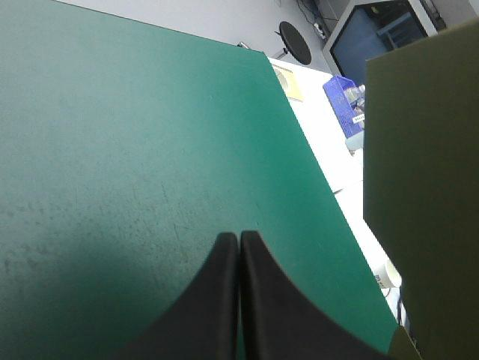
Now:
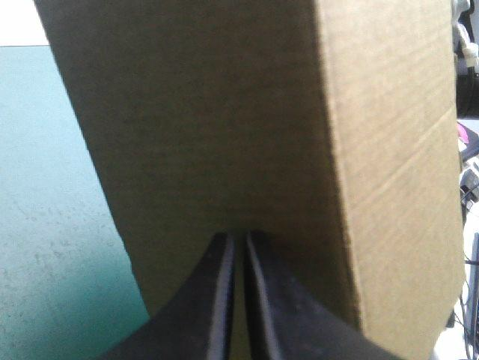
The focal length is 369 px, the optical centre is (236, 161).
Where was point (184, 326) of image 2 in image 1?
on the gripper
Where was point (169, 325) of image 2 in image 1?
on the gripper
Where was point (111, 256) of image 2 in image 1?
[97, 275]
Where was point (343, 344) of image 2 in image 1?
on the gripper
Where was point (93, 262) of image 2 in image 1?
[77, 281]
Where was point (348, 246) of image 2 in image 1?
out of view
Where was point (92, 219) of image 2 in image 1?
[82, 227]
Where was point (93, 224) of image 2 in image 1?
[83, 233]
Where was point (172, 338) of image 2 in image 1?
on the gripper
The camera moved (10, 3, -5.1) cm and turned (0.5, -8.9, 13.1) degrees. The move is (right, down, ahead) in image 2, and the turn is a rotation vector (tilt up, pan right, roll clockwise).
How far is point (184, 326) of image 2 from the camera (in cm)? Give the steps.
Match in image 1: it moves with the camera, so can't triangulate
Depth ≈ 6.8 cm
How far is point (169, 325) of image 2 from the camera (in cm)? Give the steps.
Match in image 1: it moves with the camera, so can't triangulate
Depth ≈ 6.9 cm
